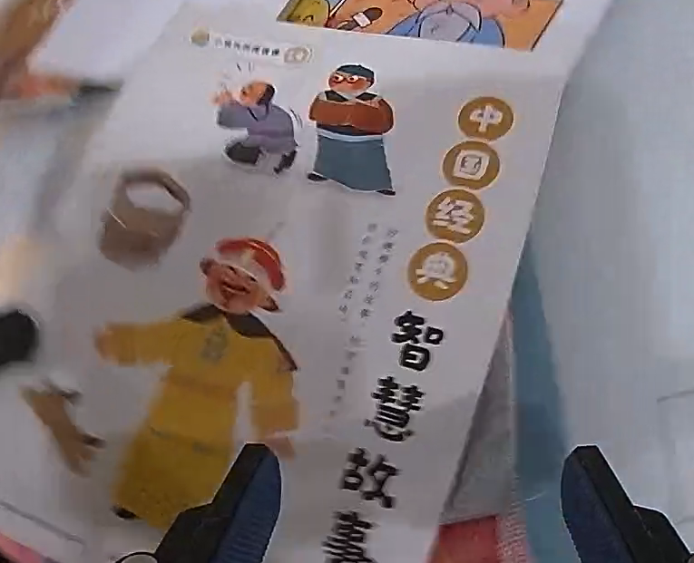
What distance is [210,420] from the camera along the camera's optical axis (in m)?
0.189

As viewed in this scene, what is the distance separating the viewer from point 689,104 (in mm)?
181

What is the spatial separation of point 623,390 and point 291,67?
0.174 m

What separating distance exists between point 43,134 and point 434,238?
28.0 centimetres

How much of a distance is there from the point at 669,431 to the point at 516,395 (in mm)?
51

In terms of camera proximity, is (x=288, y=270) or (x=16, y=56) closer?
(x=288, y=270)

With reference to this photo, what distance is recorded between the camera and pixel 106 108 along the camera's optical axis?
29.4 centimetres

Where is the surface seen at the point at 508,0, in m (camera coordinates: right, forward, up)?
(0.065, 0.210, 0.121)

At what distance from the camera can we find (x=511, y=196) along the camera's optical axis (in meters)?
0.175

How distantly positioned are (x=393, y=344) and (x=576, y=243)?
71 mm

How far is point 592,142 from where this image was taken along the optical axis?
0.615 feet

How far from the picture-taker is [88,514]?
201 millimetres

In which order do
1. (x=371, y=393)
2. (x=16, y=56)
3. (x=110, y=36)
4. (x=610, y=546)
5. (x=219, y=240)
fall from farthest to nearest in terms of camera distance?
(x=16, y=56)
(x=110, y=36)
(x=219, y=240)
(x=371, y=393)
(x=610, y=546)

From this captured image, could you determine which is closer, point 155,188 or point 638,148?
point 638,148

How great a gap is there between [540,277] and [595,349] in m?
0.030

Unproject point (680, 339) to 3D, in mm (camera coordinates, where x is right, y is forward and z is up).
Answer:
(107, 158, -18)

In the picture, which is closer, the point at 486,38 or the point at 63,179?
the point at 486,38

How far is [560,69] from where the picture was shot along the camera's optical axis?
0.187 m

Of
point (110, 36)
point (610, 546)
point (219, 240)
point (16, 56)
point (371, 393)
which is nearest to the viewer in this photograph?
point (610, 546)

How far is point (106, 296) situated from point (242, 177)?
0.077 m

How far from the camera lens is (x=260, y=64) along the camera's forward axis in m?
0.222

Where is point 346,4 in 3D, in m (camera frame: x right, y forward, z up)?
(-0.003, 0.232, 0.124)

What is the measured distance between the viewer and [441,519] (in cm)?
15.5
